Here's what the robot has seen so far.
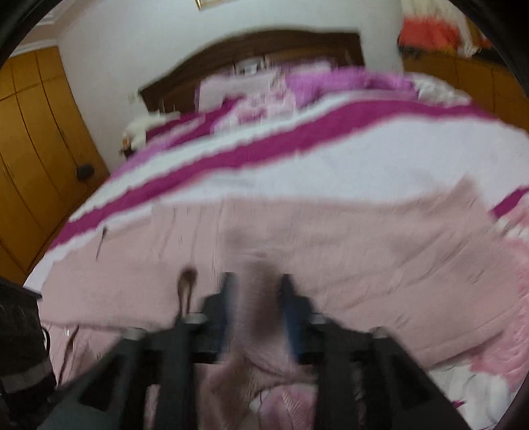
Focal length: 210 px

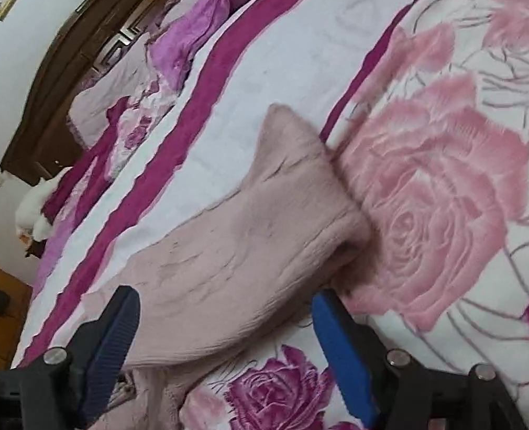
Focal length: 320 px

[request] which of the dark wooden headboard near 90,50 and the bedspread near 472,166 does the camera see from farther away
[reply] dark wooden headboard
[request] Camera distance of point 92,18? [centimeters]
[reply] 137.7
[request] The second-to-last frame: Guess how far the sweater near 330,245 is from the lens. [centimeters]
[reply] 15.6
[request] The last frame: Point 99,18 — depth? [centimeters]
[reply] 139.5
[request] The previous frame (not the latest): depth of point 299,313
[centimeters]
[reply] 8.1
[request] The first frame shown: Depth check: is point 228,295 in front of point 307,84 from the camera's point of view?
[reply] Yes
